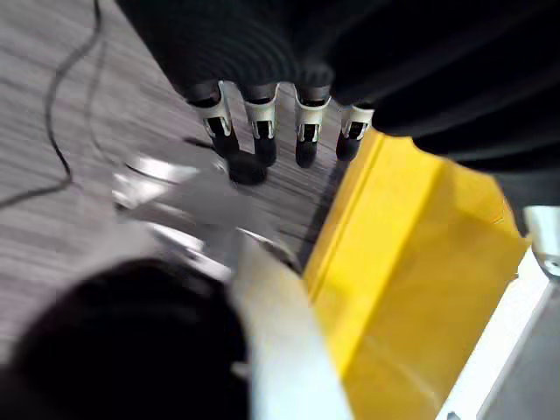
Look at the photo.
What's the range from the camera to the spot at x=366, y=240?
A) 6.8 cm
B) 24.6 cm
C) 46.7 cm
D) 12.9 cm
C)
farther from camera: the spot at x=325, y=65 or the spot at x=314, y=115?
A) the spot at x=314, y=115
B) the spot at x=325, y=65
A)
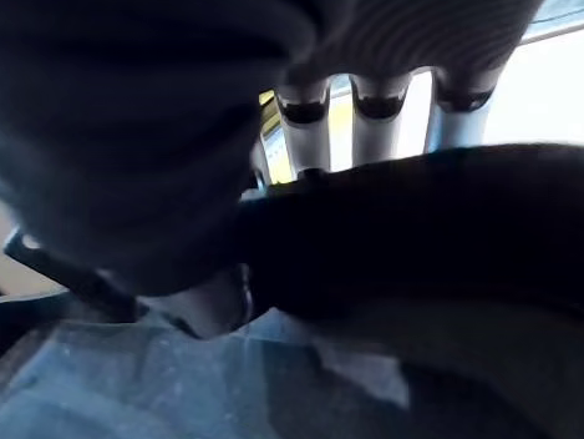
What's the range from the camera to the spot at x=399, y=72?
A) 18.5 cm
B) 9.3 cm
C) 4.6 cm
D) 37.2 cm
B)
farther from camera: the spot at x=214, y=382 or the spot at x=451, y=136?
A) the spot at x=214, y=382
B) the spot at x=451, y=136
A)
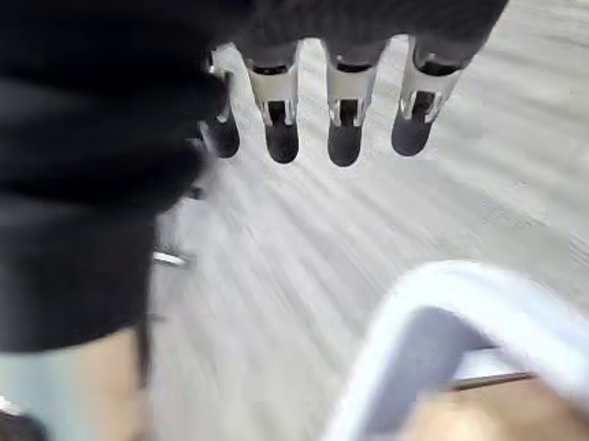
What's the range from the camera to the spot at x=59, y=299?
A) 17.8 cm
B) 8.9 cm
B)
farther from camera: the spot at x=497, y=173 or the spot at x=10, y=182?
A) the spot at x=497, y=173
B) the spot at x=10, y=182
A)
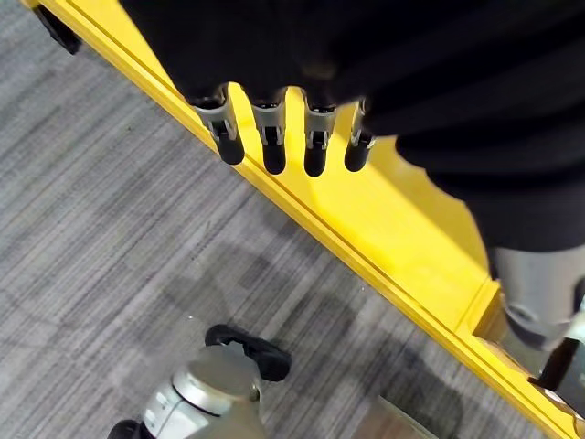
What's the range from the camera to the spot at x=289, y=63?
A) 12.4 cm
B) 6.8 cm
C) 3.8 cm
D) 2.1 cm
B)
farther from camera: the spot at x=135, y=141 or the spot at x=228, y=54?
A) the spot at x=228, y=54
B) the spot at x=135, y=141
B)
